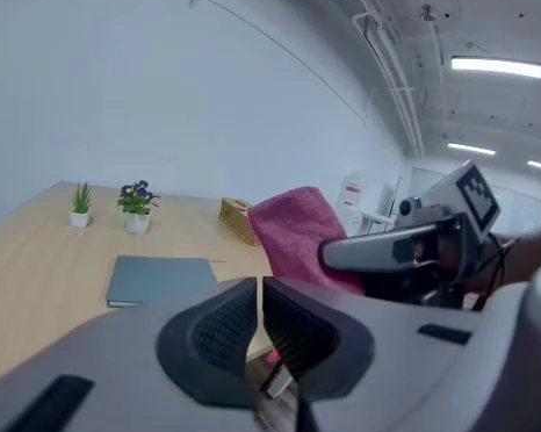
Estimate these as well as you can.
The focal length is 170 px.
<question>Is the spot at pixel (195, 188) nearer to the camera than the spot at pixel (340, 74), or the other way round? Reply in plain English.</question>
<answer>Of the spot at pixel (340, 74) and the spot at pixel (195, 188), the one in front from the camera's view is the spot at pixel (195, 188).</answer>
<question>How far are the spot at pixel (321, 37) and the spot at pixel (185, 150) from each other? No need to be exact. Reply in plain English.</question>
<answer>The estimated distance from the spot at pixel (185, 150) to the spot at pixel (321, 37) is 191 cm.</answer>
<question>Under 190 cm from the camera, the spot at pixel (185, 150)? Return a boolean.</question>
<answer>True</answer>
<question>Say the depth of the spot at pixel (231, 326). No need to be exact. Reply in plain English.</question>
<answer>Relative to the camera, the spot at pixel (231, 326) sits at a depth of 8 cm.</answer>
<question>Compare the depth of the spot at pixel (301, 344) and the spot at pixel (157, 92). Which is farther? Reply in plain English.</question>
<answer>Given the spot at pixel (301, 344) and the spot at pixel (157, 92), the farther one from the lens is the spot at pixel (157, 92).</answer>
